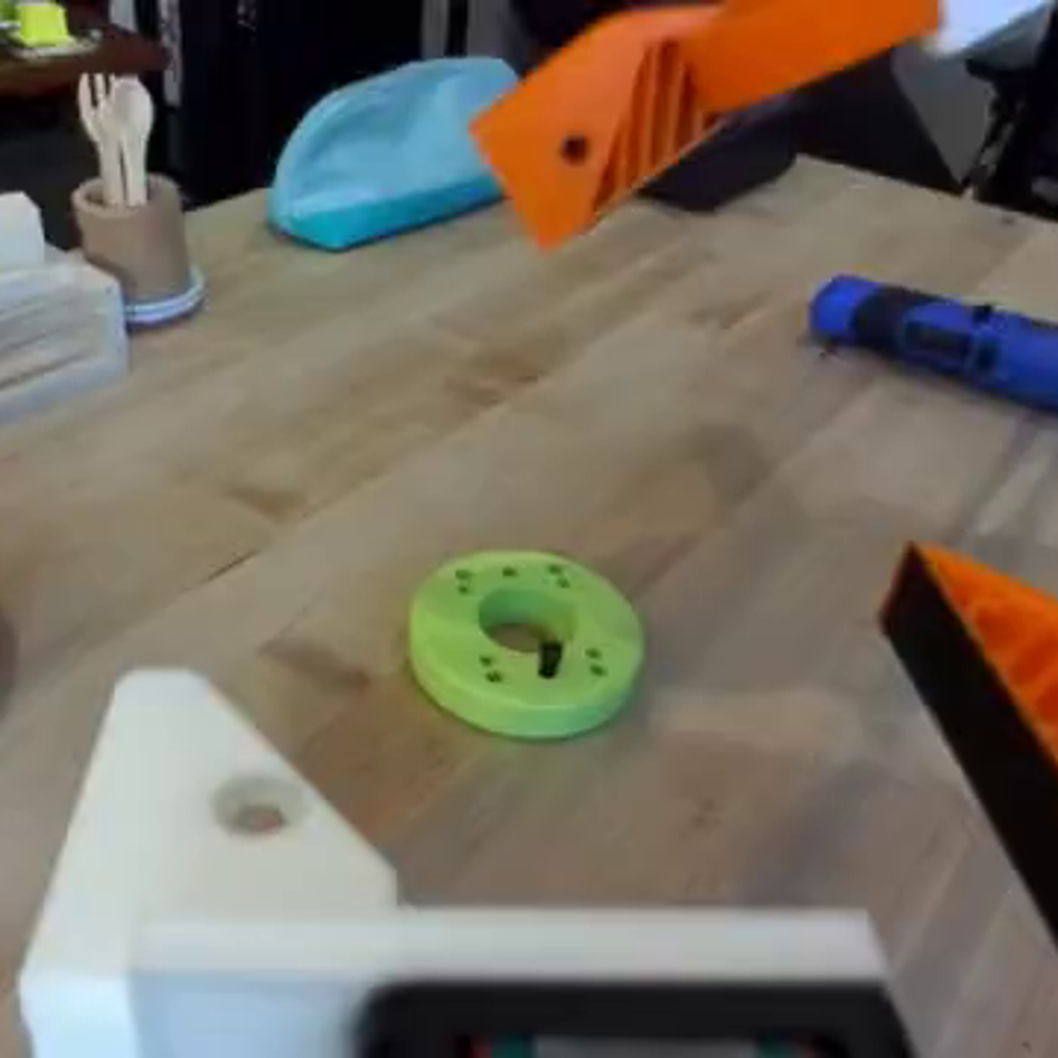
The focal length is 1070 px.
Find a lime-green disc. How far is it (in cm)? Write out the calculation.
Pixel: (536, 686)
Edge pixels: (409, 646), (642, 646)
Size in the image = 642 - 409 = 233 px
Actual size: about 8.7 cm
Distance = focal length * actual size / size in the image = 1070 * 8.7 / 233 = 40.0 cm
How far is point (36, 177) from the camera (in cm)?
310.5
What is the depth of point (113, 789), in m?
0.12
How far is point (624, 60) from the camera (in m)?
0.27
